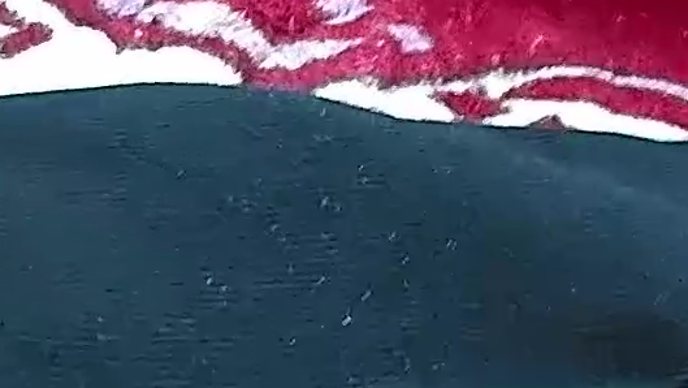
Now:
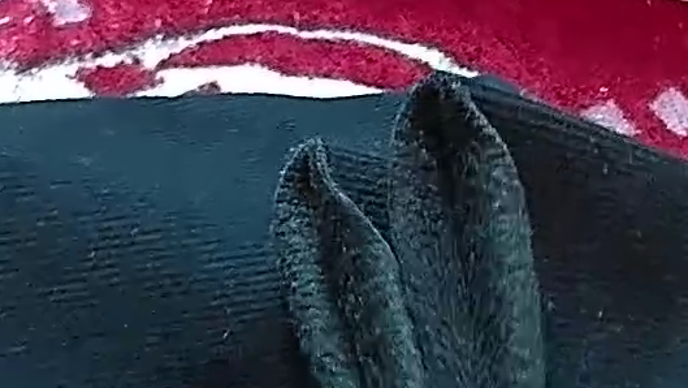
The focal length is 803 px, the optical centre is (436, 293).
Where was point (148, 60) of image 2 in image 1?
[493, 90]
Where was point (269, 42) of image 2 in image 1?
[592, 84]
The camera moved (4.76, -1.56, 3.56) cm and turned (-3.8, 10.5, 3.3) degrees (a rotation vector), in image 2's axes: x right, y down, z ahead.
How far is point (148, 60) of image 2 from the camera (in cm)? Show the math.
In image 1: (493, 90)
Lens distortion: too large to triangulate
Depth by eye ≈ 19.8 cm
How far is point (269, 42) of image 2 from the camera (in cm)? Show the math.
In image 1: (592, 84)
Lens distortion: too large to triangulate
Depth by eye ≈ 21.4 cm
